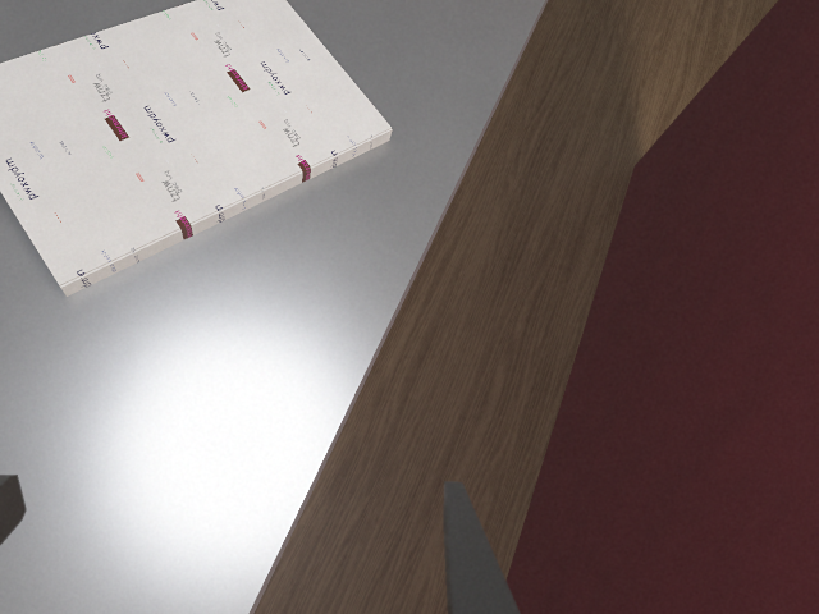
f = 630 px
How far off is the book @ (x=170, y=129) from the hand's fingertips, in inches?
The fingertips are 11.2in from the book @ (x=170, y=129).
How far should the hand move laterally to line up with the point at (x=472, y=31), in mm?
Just about 69mm right.
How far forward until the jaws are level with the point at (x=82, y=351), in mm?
It's 176mm.
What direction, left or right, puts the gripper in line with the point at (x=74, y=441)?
Looks like left.
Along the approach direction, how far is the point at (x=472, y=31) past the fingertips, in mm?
Looks like 389mm.
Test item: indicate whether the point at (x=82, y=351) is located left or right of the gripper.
Easy: left.
